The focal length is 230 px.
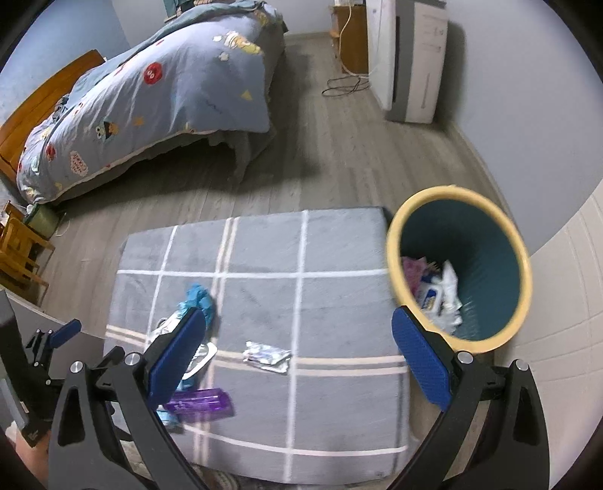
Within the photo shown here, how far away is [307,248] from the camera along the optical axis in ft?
1.110

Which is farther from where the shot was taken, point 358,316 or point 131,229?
point 131,229

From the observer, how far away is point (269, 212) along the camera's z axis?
0.678 m

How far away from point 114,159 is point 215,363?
937mm

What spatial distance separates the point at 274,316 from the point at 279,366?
0.223 feet

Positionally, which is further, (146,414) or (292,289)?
(292,289)

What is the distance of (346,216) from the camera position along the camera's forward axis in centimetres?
35.2

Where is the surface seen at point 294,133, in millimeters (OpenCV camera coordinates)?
(-15, -461, 861)

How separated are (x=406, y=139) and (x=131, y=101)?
40.14 inches

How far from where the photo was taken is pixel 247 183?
2.473 ft

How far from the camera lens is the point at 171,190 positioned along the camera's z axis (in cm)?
81.0

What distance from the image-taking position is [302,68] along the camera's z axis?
50.97 inches

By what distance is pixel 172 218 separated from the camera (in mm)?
735

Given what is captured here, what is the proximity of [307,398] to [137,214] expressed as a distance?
0.924 m

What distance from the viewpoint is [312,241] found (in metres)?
0.342

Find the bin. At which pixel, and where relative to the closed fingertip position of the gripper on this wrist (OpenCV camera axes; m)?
(396, 241), offset (0.126, -0.043, 0.154)

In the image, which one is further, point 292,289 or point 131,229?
point 131,229

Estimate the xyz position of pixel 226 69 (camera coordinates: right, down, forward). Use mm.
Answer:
(-193, -476, 467)
